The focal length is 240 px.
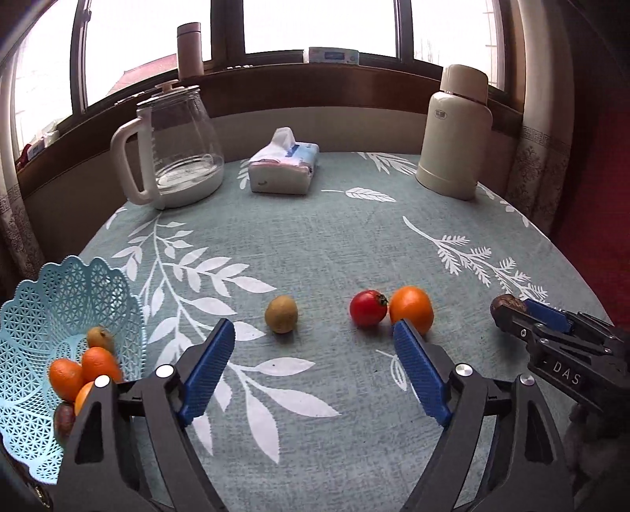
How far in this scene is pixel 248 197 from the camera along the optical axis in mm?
351

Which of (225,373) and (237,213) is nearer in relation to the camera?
(225,373)

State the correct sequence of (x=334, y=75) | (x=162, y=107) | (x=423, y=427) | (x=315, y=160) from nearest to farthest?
1. (x=423, y=427)
2. (x=162, y=107)
3. (x=315, y=160)
4. (x=334, y=75)

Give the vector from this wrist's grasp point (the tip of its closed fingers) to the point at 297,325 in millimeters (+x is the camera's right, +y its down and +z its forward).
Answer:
(-12, 19, 60)

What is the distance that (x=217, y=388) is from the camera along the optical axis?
0.15 meters

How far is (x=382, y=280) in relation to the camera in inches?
8.92

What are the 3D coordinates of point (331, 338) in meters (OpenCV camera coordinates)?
(0.015, 0.062, 0.181)

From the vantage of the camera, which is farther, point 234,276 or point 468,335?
point 234,276

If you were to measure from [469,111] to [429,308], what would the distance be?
0.34 meters

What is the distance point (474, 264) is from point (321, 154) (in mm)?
387

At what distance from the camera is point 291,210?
0.31 metres

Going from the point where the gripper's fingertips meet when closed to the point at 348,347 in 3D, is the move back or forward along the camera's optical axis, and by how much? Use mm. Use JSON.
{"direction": "forward", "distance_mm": 44}

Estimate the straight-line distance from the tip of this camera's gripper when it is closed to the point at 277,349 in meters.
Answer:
0.06

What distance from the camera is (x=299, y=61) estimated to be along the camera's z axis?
515mm

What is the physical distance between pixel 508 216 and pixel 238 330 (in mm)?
454

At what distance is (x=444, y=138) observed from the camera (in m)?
0.33

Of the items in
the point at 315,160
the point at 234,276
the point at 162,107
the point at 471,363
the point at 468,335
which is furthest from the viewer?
the point at 315,160

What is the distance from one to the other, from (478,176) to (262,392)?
47.9cm

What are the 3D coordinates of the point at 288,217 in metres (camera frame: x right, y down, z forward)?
(-0.030, -0.051, 0.300)

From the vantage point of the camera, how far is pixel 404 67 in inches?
21.37

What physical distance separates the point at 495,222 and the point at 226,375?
0.42 meters

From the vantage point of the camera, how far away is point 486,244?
0.882ft

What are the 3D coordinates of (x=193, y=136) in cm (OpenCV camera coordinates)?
(-18.9, -19.4, 31.8)

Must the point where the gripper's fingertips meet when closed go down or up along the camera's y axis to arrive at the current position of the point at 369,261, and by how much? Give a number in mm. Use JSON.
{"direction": "up", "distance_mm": 32}

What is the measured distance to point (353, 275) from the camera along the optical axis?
231 mm

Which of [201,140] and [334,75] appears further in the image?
[334,75]

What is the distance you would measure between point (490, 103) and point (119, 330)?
103.7 centimetres
